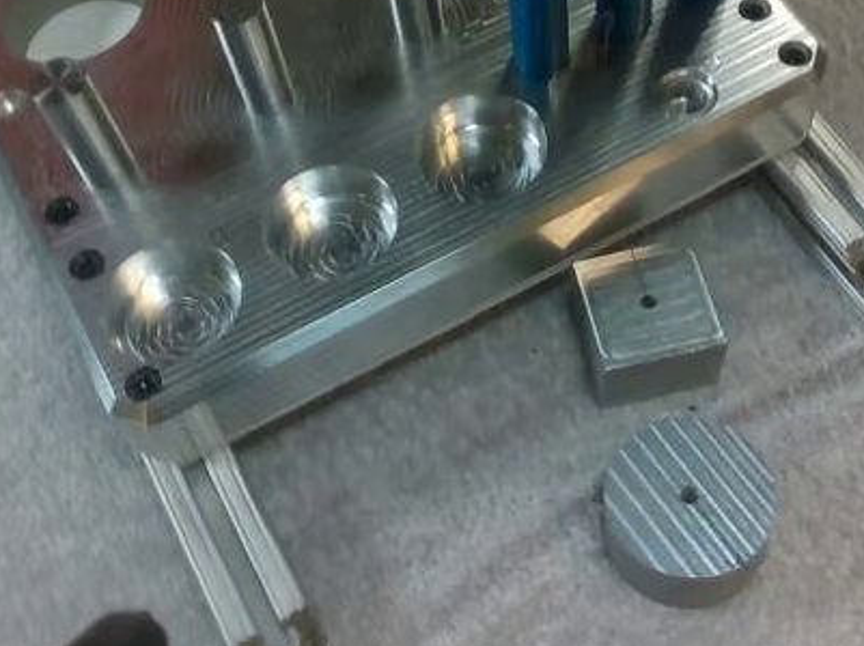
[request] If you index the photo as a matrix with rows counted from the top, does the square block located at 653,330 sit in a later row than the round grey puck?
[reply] no
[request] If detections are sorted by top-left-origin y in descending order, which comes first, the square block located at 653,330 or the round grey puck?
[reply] the round grey puck
